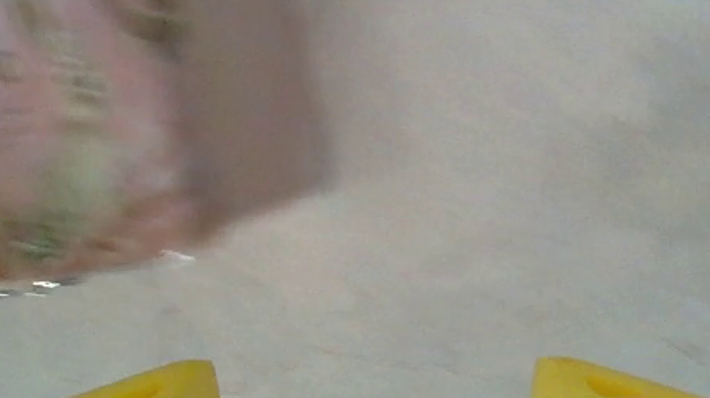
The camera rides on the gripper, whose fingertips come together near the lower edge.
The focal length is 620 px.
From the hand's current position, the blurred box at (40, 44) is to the left.
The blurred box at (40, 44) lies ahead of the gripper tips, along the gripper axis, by 11.9 cm.
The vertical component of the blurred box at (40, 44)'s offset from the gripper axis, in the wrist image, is 1.9 cm up.
